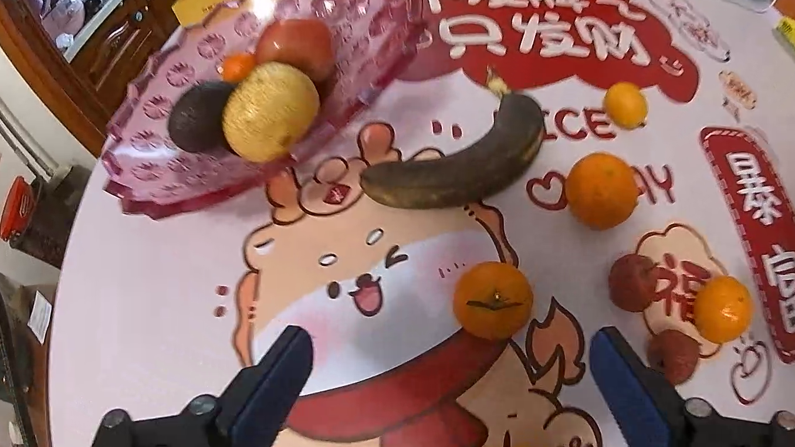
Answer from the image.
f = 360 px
Horizontally in the photo, is the path from the mandarin to the pink bowl at [155, 180] to the right or to the left?
left
From what you can see, is the mandarin too wide to fit between fingers opened to 2.2 cm? True or false?
true
which way does the pink bowl at [155, 180] move in the image to get to the mandarin, up or down?
down
